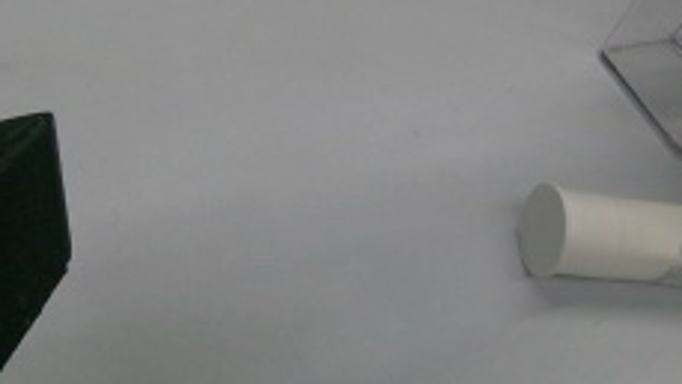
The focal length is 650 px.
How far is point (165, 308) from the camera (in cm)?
16.1
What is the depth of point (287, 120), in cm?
20.9
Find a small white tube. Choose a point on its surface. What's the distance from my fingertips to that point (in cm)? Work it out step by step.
Where the fingertips would meet: pixel (392, 168), depth ≈ 11.2 cm
Small white tube: pixel (591, 236), depth ≈ 17.5 cm
Forward = object depth − fingertip depth = 17.5 − 11.2 = 6.3 cm
Right of the fingertips ≈ 6.0 cm
Down from the fingertips ≈ 2.3 cm
Straight-line distance = √(forward² + right² + down²) = √(6.3² + 6.0² + 2.3²) = 9.0 cm
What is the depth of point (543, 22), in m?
0.272
